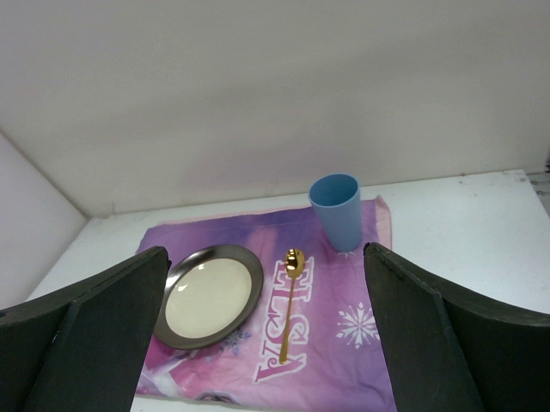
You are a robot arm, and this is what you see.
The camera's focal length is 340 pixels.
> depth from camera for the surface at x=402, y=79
Somewhere near 57.1 centimeters.
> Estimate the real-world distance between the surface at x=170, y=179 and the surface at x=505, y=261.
My estimate is 70.8 centimeters.
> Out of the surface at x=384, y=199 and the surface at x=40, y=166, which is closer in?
Going with the surface at x=384, y=199.
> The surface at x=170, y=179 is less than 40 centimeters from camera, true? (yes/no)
no
